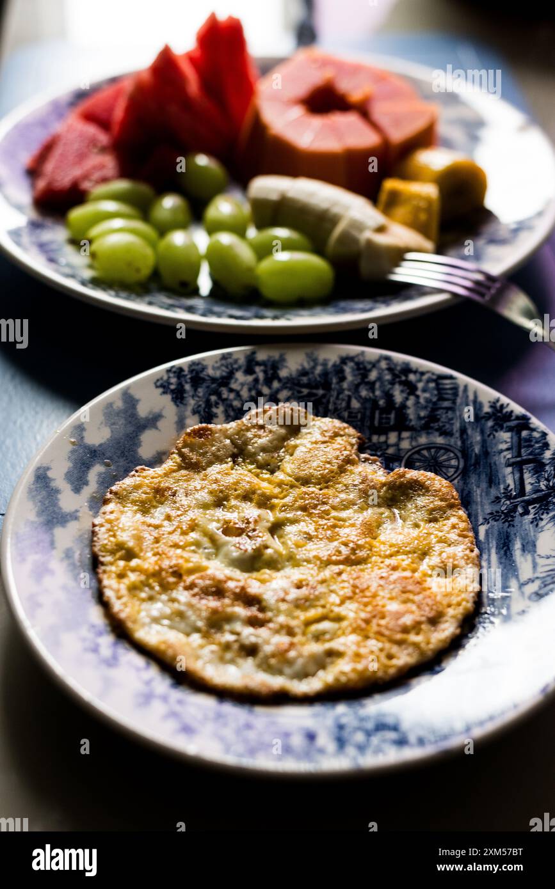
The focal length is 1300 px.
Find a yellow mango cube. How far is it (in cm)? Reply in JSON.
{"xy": [411, 205], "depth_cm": 60.2}
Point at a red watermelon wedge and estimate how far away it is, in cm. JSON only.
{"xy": [225, 66], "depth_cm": 67.1}
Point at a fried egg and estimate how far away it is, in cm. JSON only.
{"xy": [285, 559], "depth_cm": 45.5}
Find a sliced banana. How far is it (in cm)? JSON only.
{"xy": [335, 222], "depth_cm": 58.7}
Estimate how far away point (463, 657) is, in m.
0.43
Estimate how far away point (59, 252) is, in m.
0.60
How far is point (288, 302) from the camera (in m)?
0.57
